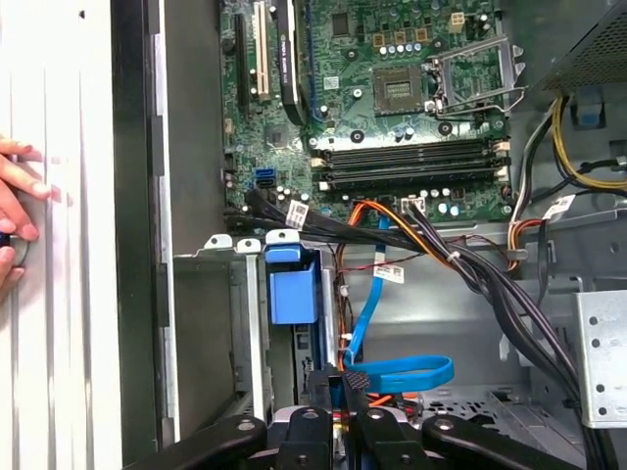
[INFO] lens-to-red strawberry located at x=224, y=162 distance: not found
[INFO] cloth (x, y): not found
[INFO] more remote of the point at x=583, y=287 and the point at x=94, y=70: the point at x=94, y=70
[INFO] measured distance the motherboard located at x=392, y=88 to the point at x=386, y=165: 3 in
